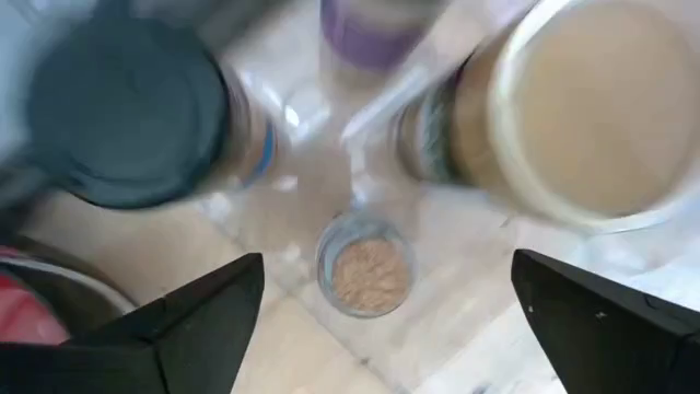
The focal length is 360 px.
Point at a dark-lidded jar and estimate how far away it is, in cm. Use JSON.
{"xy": [126, 109], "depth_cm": 7.3}
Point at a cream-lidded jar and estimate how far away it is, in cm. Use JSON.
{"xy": [580, 109], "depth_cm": 7.4}
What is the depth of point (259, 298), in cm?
10.3
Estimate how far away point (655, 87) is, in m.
0.074
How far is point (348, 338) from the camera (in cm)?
19.5
